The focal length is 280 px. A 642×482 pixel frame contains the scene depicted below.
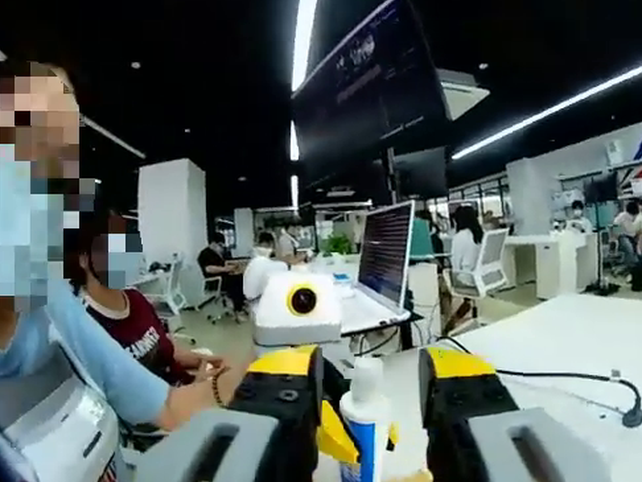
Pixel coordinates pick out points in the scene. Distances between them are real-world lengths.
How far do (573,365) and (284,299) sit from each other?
21.94 inches

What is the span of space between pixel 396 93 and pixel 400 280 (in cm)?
41.6

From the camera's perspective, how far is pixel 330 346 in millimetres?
235

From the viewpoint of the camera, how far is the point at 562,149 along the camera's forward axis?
12.044ft

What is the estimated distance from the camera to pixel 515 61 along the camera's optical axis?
212.7 cm

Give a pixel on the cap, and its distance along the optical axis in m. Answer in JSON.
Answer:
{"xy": [359, 391], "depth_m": 0.123}

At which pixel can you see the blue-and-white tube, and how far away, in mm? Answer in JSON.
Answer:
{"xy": [362, 464], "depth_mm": 114}

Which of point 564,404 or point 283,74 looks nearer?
point 564,404

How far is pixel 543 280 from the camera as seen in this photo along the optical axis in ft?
8.460

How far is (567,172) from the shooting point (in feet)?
11.907

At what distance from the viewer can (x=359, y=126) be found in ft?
2.195

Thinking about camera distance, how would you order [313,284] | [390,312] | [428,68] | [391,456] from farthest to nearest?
[390,312]
[428,68]
[391,456]
[313,284]

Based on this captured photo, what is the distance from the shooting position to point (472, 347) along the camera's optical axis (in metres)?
0.580

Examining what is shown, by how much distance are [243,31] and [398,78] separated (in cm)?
242.0

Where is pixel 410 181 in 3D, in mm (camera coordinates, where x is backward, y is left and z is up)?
(-2060, -684, 464)

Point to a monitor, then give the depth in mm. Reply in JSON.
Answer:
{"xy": [390, 252], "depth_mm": 676}

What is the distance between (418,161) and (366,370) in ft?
6.999

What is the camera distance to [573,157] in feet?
11.269

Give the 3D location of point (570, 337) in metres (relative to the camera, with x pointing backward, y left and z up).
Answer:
(-0.443, -0.581, -0.247)

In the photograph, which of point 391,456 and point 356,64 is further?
point 356,64
